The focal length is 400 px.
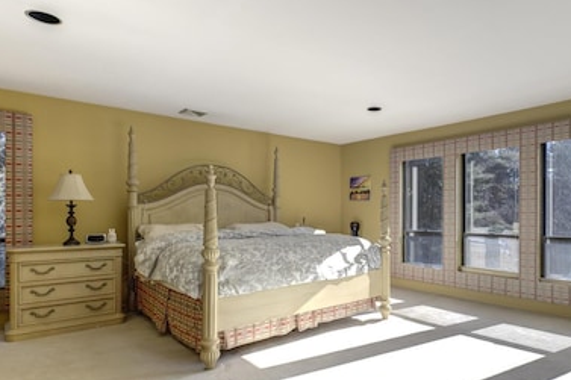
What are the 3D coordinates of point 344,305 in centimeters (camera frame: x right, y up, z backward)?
(60, -115, -388)

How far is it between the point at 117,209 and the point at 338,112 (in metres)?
2.88

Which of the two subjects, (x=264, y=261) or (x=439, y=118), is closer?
(x=264, y=261)

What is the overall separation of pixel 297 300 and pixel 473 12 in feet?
8.42

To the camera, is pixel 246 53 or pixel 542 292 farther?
pixel 542 292

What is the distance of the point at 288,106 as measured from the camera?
188 inches

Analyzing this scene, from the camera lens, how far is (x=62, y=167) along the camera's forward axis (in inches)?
187

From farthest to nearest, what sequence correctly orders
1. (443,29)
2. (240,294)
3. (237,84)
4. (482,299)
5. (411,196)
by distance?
(411,196), (482,299), (237,84), (240,294), (443,29)

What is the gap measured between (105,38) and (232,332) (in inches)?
93.2

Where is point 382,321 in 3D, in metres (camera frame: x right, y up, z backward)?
(1.02, -1.37, -3.98)

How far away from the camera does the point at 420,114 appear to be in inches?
195

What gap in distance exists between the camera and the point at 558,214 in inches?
168

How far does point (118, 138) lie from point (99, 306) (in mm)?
1969

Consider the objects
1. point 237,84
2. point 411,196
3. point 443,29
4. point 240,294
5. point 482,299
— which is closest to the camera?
point 443,29

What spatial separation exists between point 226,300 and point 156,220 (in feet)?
7.38

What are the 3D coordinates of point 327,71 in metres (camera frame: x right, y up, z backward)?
(0.40, 1.03, -3.61)

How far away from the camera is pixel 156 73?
3.86 metres

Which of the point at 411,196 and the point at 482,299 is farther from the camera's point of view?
the point at 411,196

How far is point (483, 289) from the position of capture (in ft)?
15.7

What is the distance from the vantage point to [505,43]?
2839mm

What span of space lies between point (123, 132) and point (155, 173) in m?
0.58

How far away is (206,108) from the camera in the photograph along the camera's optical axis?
4.96 m

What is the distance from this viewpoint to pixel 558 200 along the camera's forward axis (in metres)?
4.28
